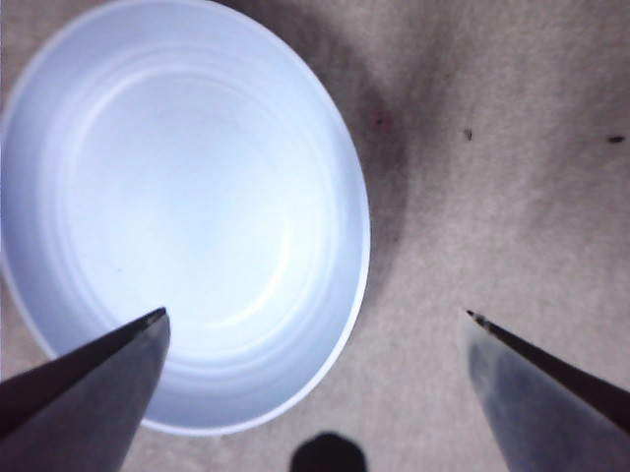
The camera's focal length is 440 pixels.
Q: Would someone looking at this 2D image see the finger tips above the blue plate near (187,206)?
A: No.
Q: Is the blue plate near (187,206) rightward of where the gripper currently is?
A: No.
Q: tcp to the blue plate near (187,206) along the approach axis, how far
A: Around 10.1 cm.
